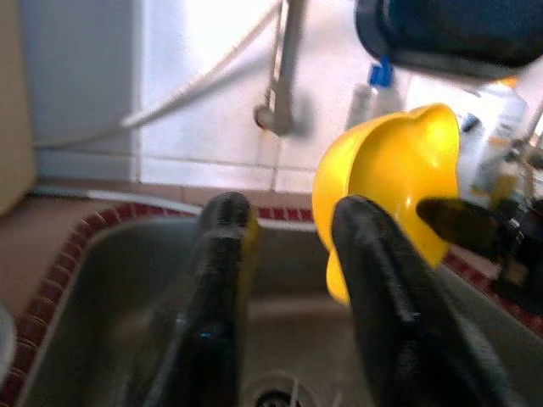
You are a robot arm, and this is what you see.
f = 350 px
The picture puts the point at (299, 328) at a depth of 48.4 centimeters.
Checking the point at (345, 184) against the point at (271, 221), the one with less depth is the point at (345, 184).
The distance separating the point at (190, 166) and the point at (345, 184) is roughly 33.4 centimeters.
The point at (466, 43) is at a depth of 45.9 centimeters.
Measured in 3D, the distance from the point at (82, 189) to the point at (271, 221) is 22.8 centimeters.
In the comparison between the point at (190, 166) and the point at (437, 246), the closer to the camera is the point at (437, 246).
From the point at (299, 328) to the point at (466, 43) it is 45.5 centimeters.
